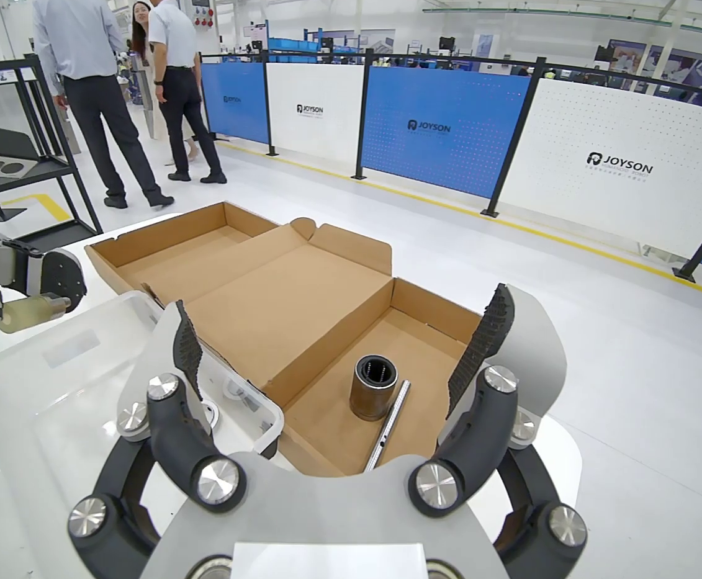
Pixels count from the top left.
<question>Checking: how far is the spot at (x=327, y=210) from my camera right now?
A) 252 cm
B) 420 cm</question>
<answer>A) 252 cm</answer>
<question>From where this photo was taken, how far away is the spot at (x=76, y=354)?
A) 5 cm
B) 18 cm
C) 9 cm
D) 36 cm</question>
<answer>D) 36 cm</answer>
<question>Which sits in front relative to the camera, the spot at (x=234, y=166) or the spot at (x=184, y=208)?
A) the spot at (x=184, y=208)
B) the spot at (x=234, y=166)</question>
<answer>A) the spot at (x=184, y=208)</answer>
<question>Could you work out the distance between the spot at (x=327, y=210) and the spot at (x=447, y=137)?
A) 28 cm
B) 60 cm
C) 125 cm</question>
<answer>C) 125 cm</answer>
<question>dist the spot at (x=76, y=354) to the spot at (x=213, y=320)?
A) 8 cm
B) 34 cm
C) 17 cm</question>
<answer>C) 17 cm</answer>
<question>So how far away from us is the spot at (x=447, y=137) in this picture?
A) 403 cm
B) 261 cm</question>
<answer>B) 261 cm</answer>
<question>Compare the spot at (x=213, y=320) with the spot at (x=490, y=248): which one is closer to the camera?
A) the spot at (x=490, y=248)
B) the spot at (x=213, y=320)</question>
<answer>B) the spot at (x=213, y=320)</answer>
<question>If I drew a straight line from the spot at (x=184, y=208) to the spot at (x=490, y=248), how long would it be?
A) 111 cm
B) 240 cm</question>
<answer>B) 240 cm</answer>
